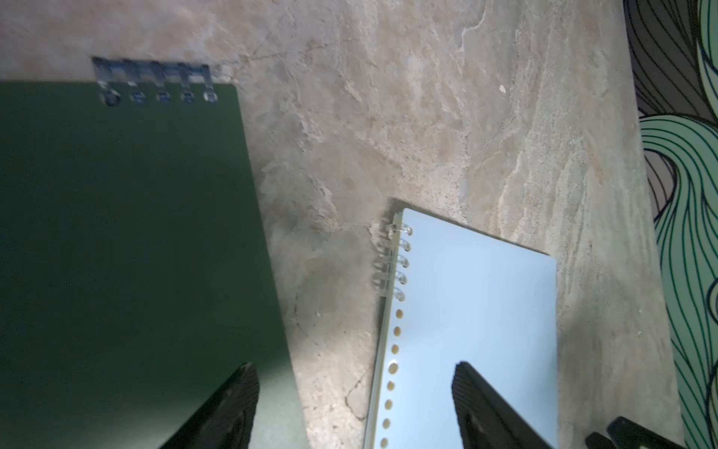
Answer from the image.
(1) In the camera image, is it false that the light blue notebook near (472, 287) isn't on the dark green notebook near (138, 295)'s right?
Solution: yes
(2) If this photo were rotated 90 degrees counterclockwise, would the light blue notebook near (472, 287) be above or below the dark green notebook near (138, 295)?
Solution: above
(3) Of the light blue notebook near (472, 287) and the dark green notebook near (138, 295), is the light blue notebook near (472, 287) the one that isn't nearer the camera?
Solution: yes
